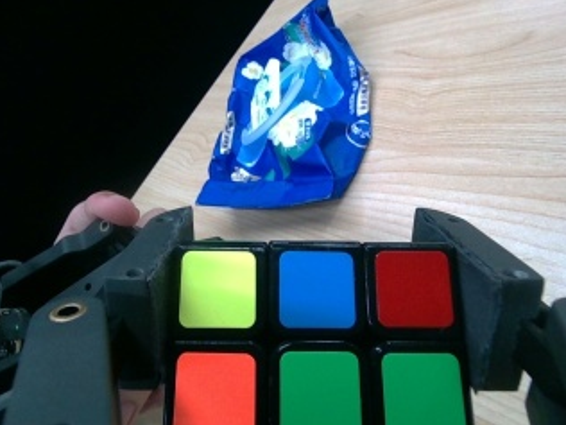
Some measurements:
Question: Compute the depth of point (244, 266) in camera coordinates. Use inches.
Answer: 3.2

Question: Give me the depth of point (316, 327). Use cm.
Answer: 7.9

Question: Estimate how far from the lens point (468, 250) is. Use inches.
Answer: 3.2

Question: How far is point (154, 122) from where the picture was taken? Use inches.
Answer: 27.1

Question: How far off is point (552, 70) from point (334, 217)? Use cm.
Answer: 14.7

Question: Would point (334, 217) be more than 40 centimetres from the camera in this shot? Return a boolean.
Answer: False

